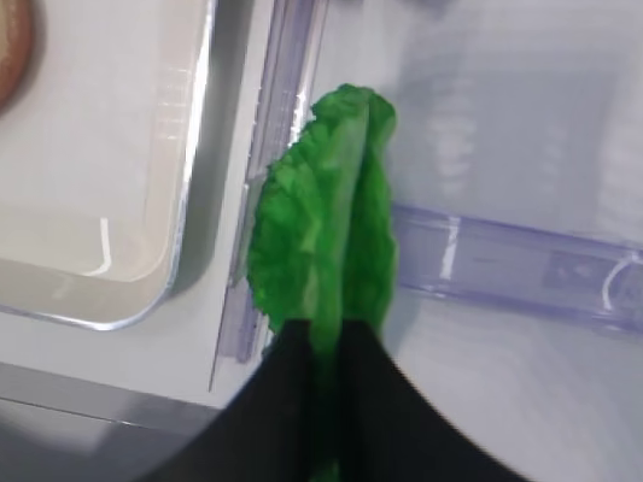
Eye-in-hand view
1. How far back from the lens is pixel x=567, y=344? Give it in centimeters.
24 centimeters
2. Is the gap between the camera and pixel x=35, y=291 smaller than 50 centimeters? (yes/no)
yes
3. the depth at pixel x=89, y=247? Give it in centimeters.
24 centimeters
